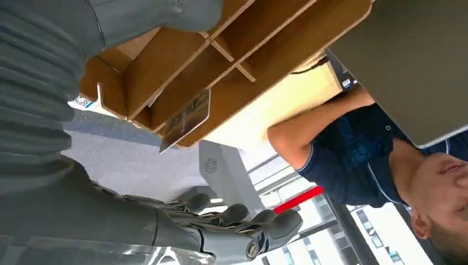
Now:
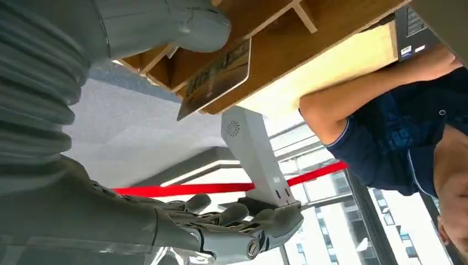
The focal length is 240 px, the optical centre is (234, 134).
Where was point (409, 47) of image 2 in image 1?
[348, 80]
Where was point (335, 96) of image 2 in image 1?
[297, 125]
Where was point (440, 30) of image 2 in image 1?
[352, 70]
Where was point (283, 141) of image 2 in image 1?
[262, 174]
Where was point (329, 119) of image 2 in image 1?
[295, 145]
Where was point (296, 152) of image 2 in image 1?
[276, 184]
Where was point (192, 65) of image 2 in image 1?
[168, 111]
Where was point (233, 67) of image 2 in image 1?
[198, 109]
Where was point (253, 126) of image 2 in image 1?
[230, 161]
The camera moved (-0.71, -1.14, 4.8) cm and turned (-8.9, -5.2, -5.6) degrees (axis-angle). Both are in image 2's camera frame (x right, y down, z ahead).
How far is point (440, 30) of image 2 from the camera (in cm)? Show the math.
Match in image 1: (352, 70)
Lens distortion: small
Without the rotation = (352, 70) rotated by (8.9, 5.2, 5.6) degrees = (396, 38)
Disparity in x = 396 - 440 = -44 px
Pixels from centre = 396 - 234 = 162 px
Depth = (focal length · move right - pixels from centre · move ahead) / disparity = (240 · (-0.71) - 162 · 4.8) / (-44) = (-170.4 - 777.6) / (-44) = -948 / (-44) = 21.5 cm
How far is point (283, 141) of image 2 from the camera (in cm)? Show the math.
Match in image 1: (262, 174)
Lens distortion: small
Without the rotation = (262, 174) rotated by (8.9, 5.2, 5.6) degrees = (282, 140)
Disparity in x = 282 - 283 = -1 px, too small to triangulate
Depth ≈ 347.3 cm
